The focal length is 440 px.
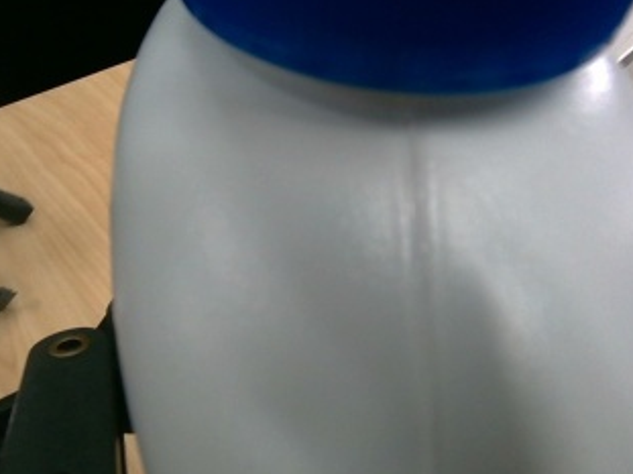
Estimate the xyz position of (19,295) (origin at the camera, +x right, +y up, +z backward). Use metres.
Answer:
(-0.221, -0.044, -0.309)

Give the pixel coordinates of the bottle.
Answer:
(397, 267)

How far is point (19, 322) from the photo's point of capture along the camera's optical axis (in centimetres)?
29.6

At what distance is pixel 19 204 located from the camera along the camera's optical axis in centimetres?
33.4

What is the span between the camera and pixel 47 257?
1.090 feet

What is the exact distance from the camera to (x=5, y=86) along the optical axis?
2.288 feet

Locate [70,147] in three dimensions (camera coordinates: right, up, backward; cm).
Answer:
(-24.2, 8.8, -41.3)

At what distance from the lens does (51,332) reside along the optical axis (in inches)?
11.59

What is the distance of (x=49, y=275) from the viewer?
32.2 cm

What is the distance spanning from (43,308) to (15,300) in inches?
0.96

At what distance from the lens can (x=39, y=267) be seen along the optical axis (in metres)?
0.326

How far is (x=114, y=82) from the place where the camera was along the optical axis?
1.607 ft

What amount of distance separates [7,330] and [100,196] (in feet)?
0.447

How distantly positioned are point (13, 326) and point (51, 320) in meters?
0.026
